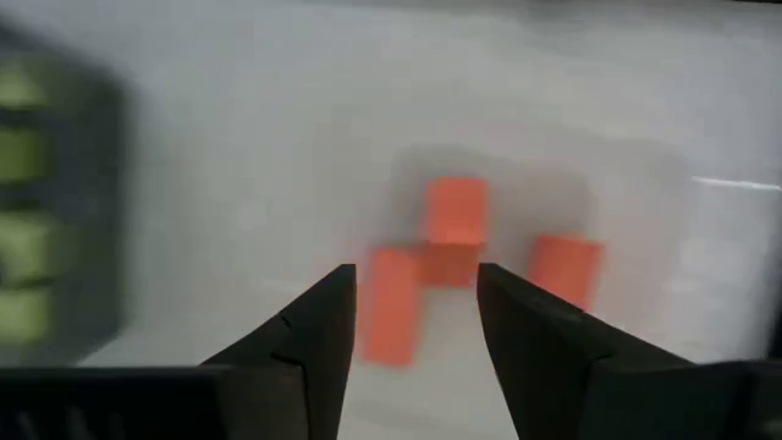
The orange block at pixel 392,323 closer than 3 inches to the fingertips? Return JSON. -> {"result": false}
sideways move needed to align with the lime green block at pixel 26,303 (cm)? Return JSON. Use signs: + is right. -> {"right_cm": -22.7}
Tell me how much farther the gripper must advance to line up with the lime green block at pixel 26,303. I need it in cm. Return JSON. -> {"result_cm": 10.7}
